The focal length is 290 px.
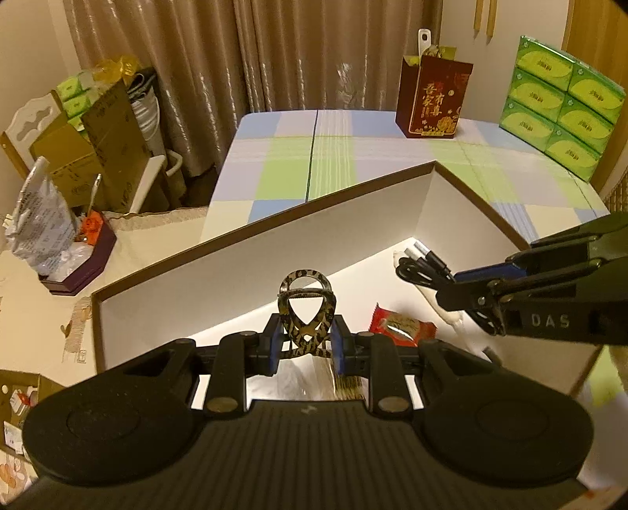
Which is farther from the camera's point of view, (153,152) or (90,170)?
(153,152)

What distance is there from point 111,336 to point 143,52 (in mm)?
1500

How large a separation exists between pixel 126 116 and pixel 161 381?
1203 millimetres

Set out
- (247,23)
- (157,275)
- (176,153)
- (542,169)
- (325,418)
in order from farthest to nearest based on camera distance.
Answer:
(176,153), (247,23), (542,169), (157,275), (325,418)

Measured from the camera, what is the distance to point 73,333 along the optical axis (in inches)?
21.84

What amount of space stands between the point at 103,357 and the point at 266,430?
0.578ft

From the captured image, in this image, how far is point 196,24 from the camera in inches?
37.09

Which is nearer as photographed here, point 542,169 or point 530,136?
point 542,169

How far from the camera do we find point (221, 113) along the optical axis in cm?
131.8

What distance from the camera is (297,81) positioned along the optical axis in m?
1.241

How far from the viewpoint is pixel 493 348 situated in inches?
9.85

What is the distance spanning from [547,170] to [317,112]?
0.512m

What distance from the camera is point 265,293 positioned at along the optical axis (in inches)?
11.15

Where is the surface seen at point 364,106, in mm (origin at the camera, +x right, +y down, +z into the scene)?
(289, -739, 1369)

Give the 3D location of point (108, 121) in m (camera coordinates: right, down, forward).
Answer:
(-0.685, -0.438, 0.754)

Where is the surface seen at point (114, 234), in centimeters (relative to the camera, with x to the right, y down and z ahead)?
(-58.9, -4.7, 74.7)

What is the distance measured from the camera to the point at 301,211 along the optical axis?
0.230 m

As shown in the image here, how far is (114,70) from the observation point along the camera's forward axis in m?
0.881

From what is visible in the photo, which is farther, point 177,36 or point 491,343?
point 177,36

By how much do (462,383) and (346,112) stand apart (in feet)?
1.961

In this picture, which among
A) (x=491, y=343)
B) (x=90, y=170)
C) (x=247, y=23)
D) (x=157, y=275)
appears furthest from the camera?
(x=247, y=23)

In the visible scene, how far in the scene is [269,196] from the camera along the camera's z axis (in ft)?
1.332

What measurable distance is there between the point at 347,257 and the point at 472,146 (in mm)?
394
